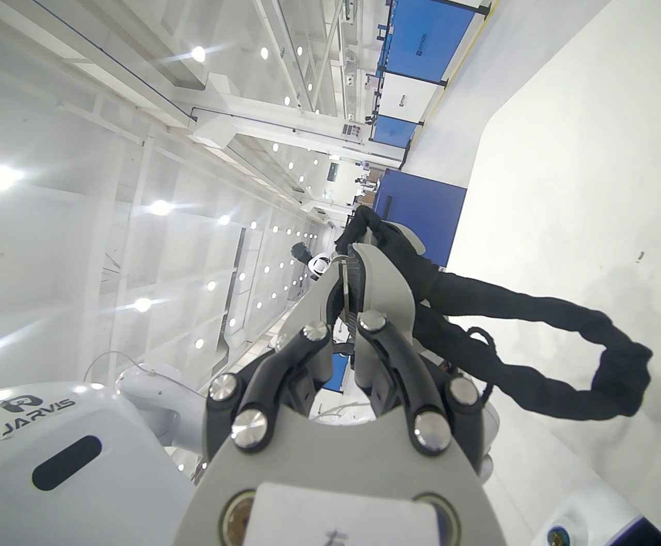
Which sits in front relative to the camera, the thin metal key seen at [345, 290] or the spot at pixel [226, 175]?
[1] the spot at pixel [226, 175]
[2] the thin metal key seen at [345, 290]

[2]

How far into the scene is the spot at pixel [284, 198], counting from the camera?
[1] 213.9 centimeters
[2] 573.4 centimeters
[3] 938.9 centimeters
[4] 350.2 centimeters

[2]

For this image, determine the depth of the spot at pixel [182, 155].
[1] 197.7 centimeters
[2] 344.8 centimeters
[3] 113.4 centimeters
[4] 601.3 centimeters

[2]

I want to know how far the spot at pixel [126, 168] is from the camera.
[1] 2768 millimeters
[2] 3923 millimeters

[1]

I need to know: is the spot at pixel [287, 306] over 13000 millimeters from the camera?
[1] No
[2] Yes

[1]

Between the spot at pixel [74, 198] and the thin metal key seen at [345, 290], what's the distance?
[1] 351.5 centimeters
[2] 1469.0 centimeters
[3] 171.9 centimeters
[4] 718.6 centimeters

[1]

